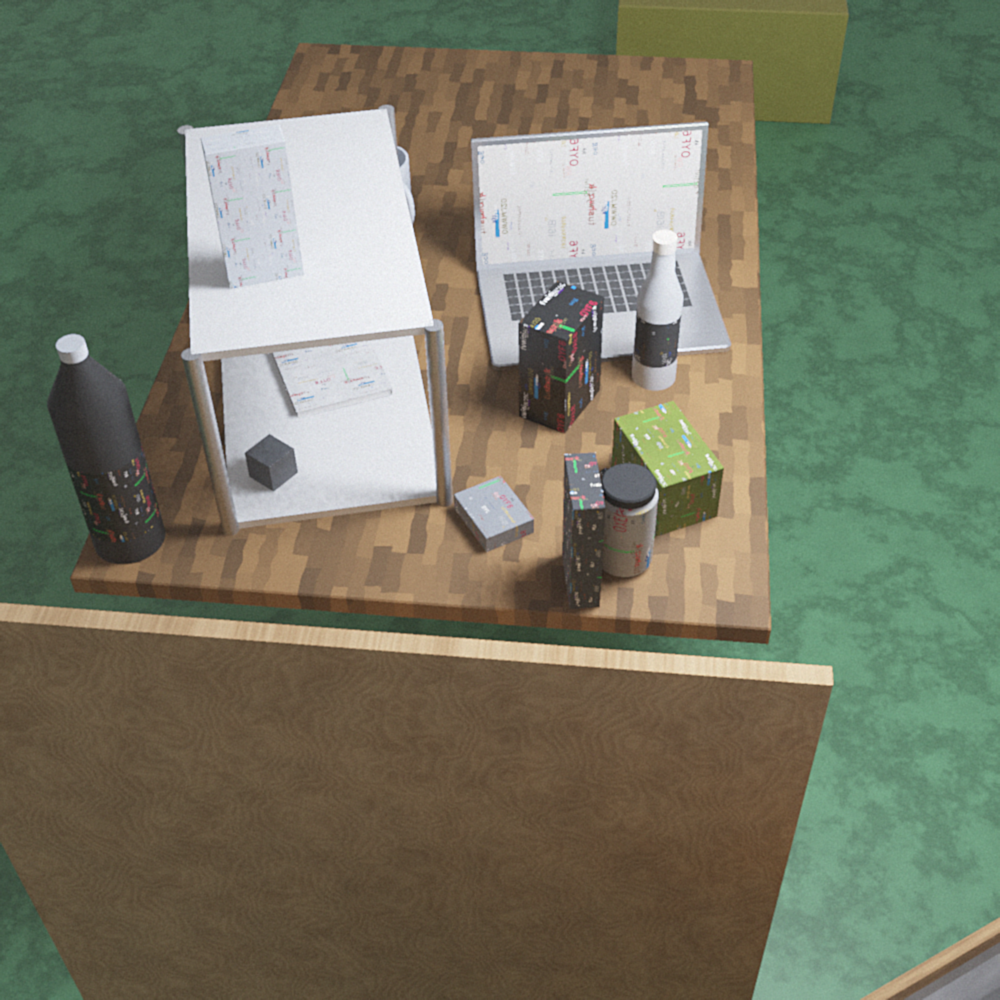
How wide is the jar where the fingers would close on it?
6 cm.
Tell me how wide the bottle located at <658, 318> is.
6 cm.
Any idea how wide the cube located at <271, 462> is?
7 cm.
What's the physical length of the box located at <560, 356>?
19 cm.
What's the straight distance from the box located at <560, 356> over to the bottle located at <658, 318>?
15 cm.
